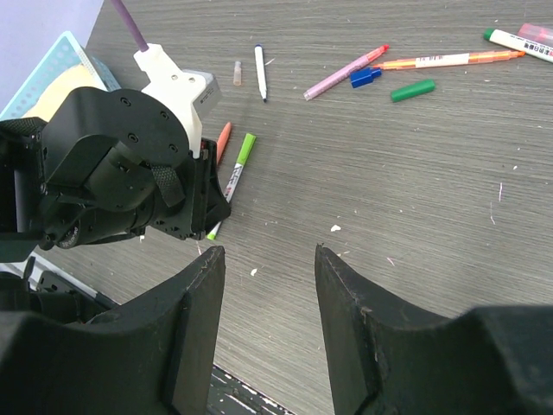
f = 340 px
**Question:** To hold on to the orange pen at [504, 55] for as long as possible while panning, which way should the camera go, left or right?
A. right
B. left
**Answer:** A

**Question:** Suppose another picture is butted against this photo's right edge. Is the orange pen at [504, 55] nearer that shared border than the opposite edge?
A. yes
B. no
**Answer:** A

**Question:** Would cropping away the right half of this picture keep the pink pen at [365, 60] in view?
A. no
B. yes
**Answer:** A

